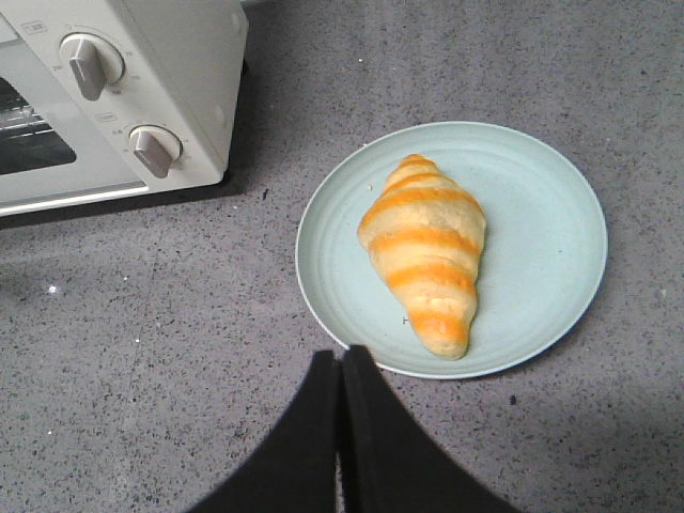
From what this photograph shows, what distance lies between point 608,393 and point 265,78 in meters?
0.407

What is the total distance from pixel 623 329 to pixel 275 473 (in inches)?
11.83

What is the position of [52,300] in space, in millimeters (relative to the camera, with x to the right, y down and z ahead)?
(-235, 44, 423)

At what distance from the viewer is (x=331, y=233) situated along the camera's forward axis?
391 millimetres

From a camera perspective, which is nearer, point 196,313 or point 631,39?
point 196,313

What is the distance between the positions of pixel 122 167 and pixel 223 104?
94 mm

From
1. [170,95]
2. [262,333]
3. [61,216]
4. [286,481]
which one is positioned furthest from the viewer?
[61,216]

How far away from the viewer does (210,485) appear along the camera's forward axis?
1.041 feet

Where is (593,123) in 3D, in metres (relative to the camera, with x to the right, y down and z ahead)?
(0.188, -0.092, 0.400)

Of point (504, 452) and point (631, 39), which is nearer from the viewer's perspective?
point (504, 452)

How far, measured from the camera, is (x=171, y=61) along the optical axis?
1.142 feet

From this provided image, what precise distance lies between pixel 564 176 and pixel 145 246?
327 millimetres

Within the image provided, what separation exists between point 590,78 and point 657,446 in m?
0.285

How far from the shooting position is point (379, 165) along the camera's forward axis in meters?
0.409

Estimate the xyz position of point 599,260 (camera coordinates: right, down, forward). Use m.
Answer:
(0.150, 0.009, 0.313)

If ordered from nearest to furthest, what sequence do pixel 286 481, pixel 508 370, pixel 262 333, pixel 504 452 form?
pixel 286 481 → pixel 504 452 → pixel 508 370 → pixel 262 333

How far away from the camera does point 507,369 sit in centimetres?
31.5

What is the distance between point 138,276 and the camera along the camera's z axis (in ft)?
1.372

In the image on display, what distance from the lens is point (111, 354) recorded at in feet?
1.258

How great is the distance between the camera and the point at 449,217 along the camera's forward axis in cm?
33.1

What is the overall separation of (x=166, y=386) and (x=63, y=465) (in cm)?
7.9

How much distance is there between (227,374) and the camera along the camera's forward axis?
355mm
